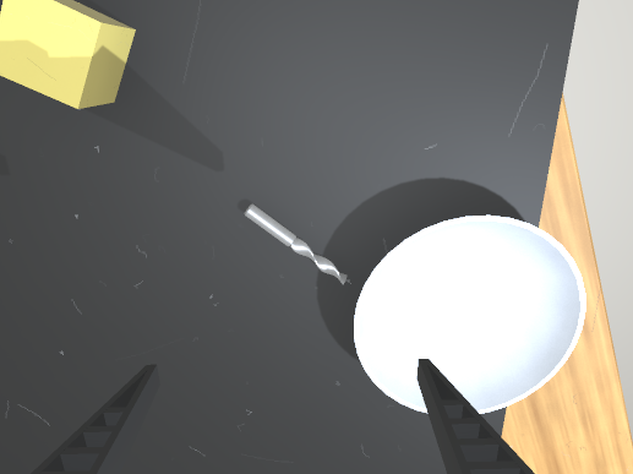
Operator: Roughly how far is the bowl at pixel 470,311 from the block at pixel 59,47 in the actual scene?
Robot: 24.9 centimeters
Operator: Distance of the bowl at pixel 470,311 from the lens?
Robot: 26.7 centimeters
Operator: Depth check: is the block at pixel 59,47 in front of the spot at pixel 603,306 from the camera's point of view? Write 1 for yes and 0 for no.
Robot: 1
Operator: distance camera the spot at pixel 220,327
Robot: 27.4 centimeters
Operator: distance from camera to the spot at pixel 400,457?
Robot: 31.4 centimeters
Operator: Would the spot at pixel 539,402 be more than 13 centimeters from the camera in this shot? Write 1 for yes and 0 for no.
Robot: 1
